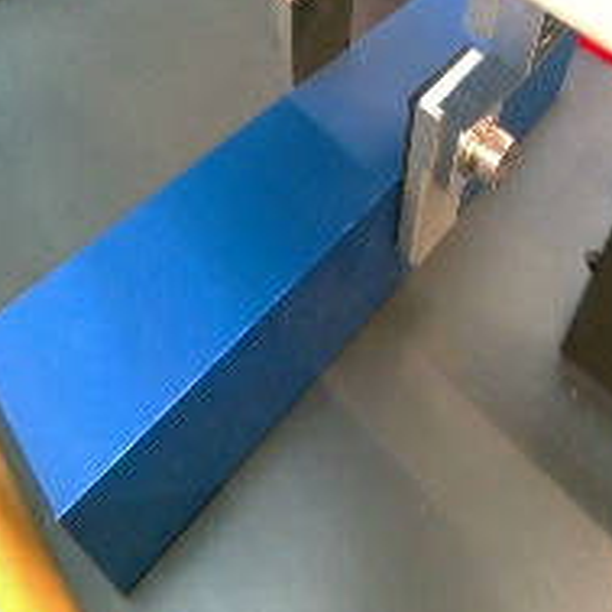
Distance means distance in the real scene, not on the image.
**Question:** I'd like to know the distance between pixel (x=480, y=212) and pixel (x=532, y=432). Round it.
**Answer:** 6 cm.

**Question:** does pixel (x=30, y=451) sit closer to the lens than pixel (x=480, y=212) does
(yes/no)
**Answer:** Yes.

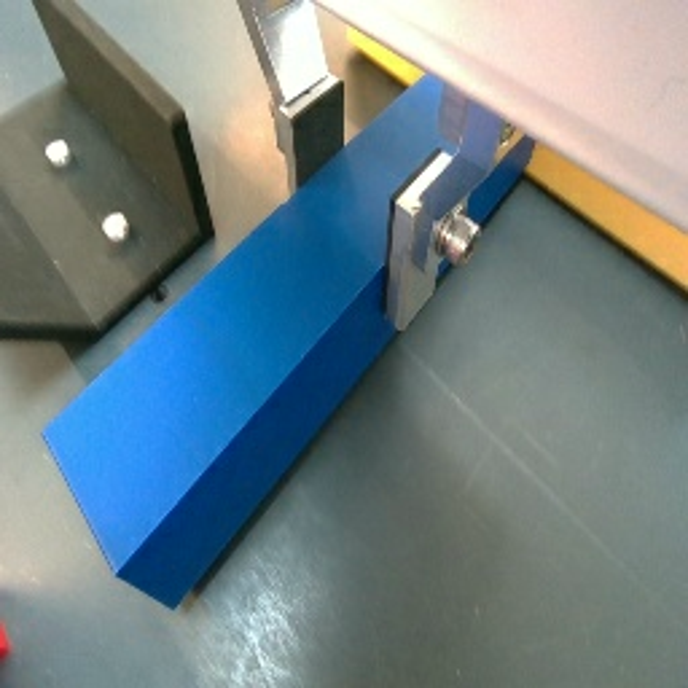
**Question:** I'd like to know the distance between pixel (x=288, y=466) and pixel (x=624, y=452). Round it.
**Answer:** 12 cm.

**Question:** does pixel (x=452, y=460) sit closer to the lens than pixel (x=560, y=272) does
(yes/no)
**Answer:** Yes.

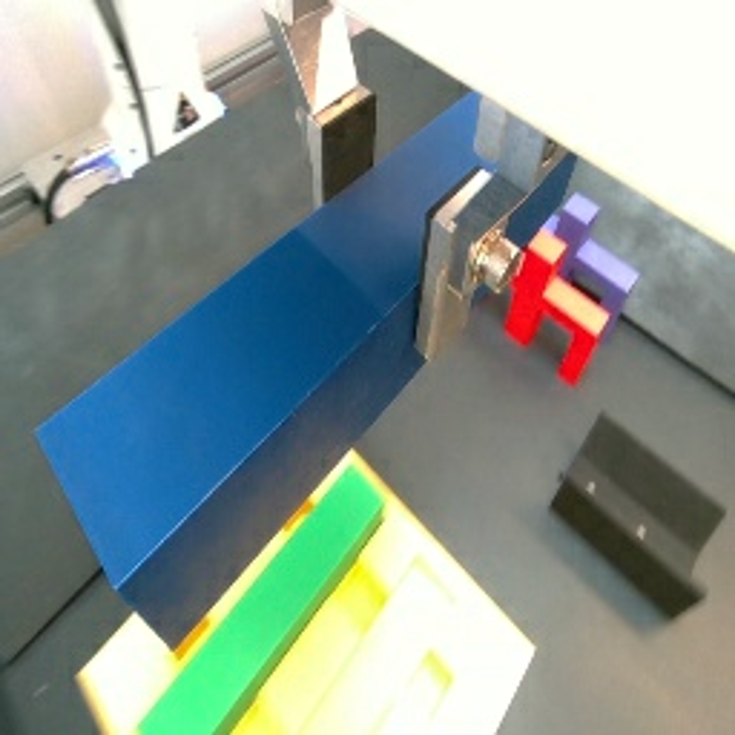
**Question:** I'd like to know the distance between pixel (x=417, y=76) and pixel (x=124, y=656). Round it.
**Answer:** 60 cm.

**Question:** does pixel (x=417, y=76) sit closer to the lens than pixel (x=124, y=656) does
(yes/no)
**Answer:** No.

